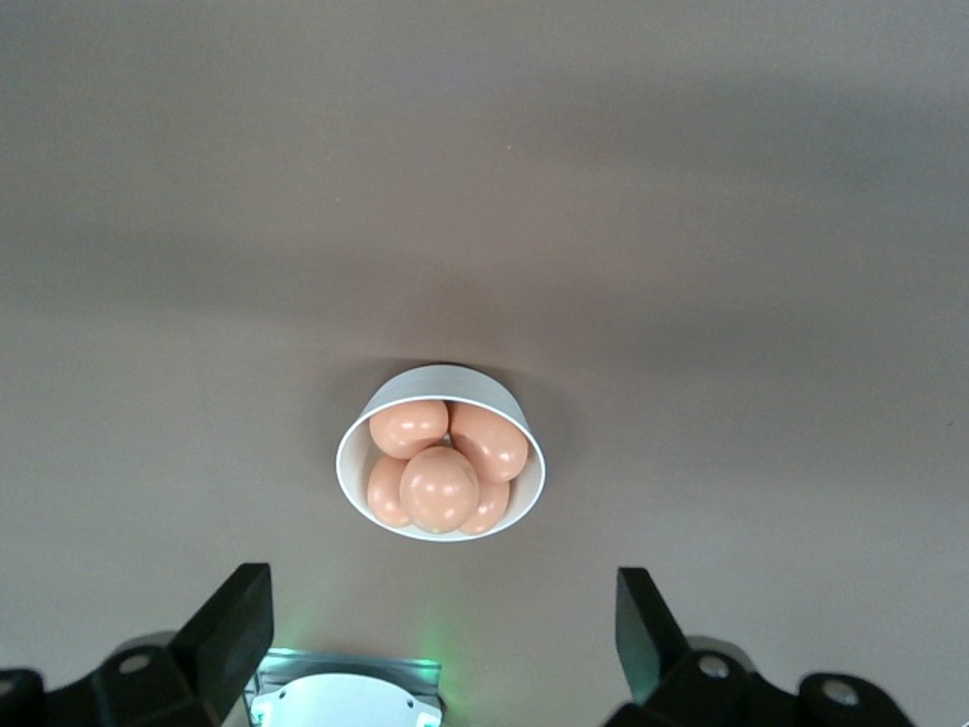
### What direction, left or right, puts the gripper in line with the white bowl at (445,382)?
I'm going with left.

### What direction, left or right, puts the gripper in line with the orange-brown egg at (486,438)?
I'm going with right.

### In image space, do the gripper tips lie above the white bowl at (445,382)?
No.

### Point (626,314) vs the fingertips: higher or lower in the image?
Point (626,314) is higher in the image.

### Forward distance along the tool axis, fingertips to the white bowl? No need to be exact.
About 154 mm along the axis.

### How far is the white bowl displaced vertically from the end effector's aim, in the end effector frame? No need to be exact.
Go 33 mm up.

